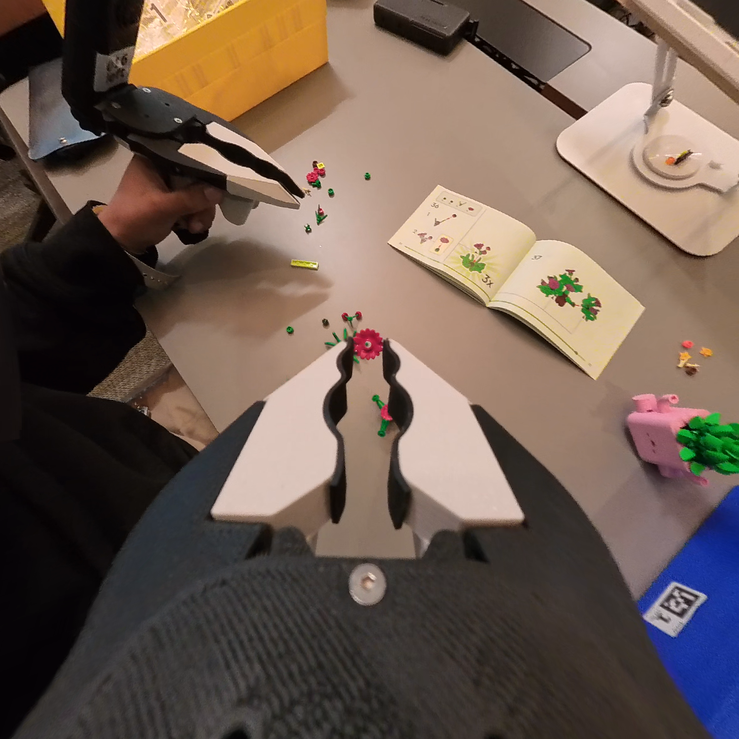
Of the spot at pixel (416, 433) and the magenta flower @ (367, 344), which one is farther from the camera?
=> the magenta flower @ (367, 344)
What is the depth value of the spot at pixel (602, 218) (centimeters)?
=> approx. 36.3 cm
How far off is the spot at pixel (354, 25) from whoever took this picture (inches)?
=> approx. 18.2 in
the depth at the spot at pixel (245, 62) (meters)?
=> approx. 0.381 m
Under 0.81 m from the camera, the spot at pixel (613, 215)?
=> yep
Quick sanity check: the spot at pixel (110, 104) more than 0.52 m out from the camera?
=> nope
